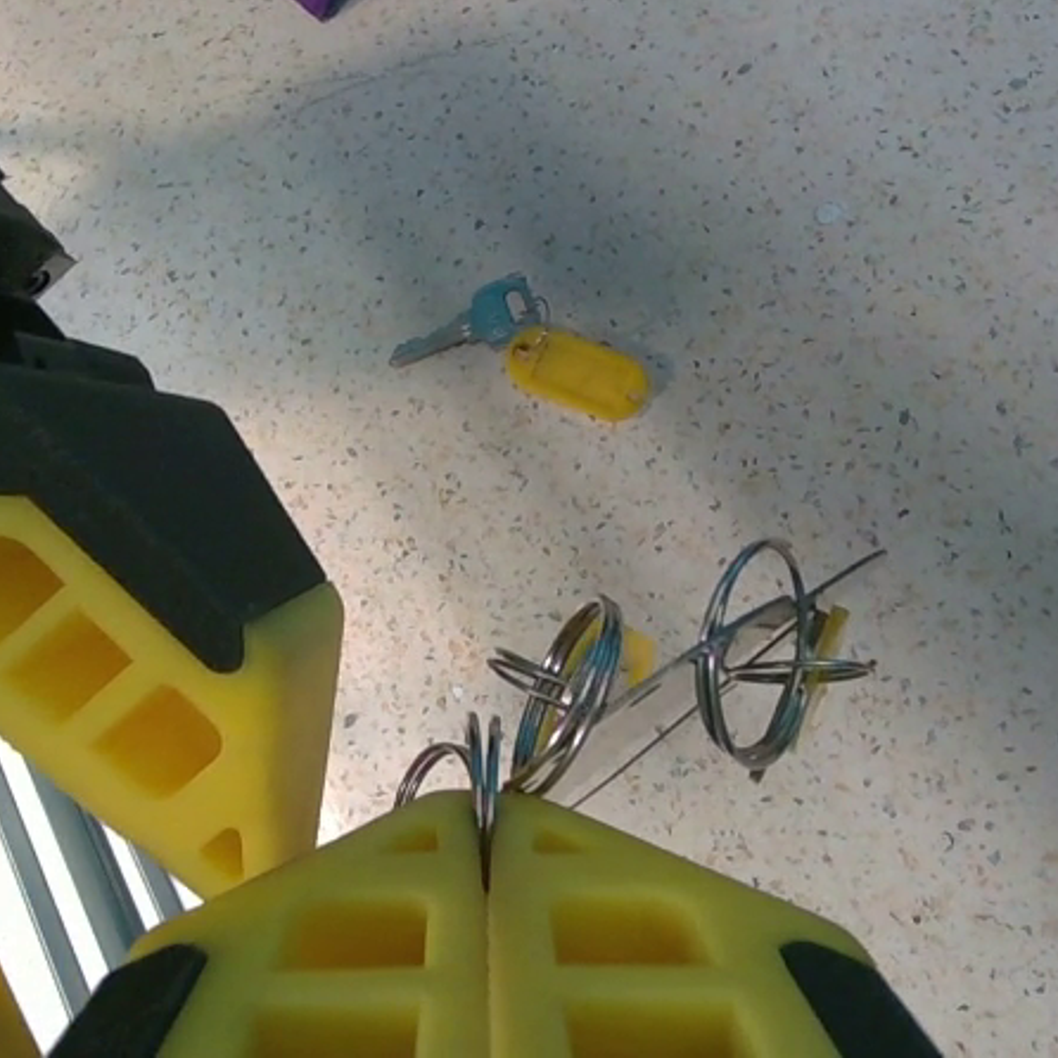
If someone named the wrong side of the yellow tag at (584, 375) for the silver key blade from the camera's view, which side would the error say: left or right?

right

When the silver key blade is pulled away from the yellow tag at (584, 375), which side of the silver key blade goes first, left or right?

left

